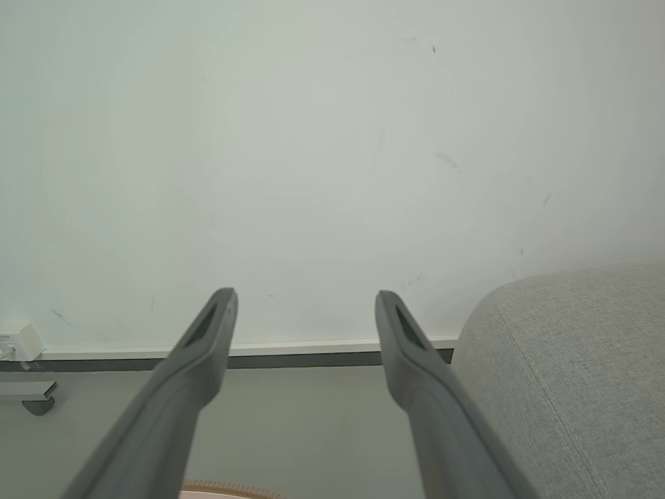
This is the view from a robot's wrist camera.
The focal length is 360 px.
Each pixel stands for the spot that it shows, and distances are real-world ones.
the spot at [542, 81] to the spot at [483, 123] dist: 3.7 in
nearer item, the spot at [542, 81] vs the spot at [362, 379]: The spot at [542, 81]
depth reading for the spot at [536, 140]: 22.6 in
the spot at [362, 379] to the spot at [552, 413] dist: 20.3 in
